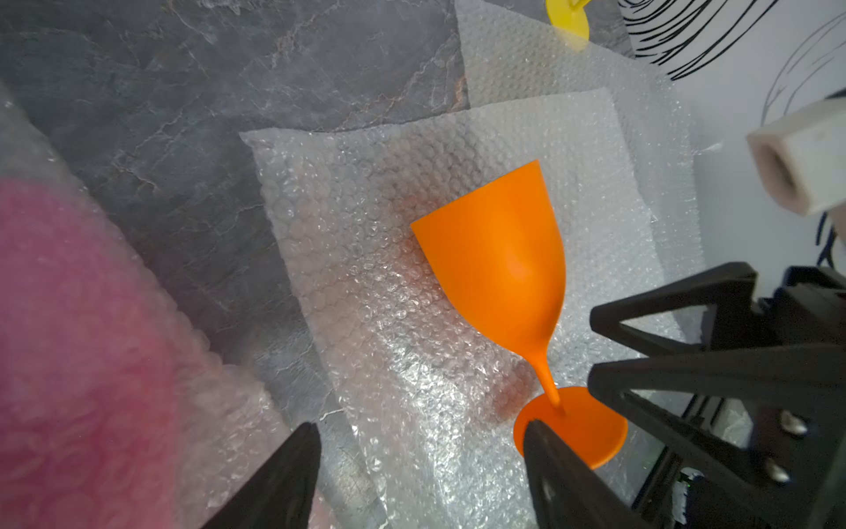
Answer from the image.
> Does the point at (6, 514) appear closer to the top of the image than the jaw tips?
No.
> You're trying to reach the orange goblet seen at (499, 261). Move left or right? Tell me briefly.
That's right.
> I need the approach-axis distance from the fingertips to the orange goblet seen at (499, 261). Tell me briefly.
The orange goblet seen at (499, 261): 7.5cm.
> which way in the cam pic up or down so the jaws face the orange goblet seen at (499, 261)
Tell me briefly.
Move up in the image.
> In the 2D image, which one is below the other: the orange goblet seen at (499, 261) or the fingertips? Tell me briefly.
In the 2D image, the fingertips are below the orange goblet seen at (499, 261).
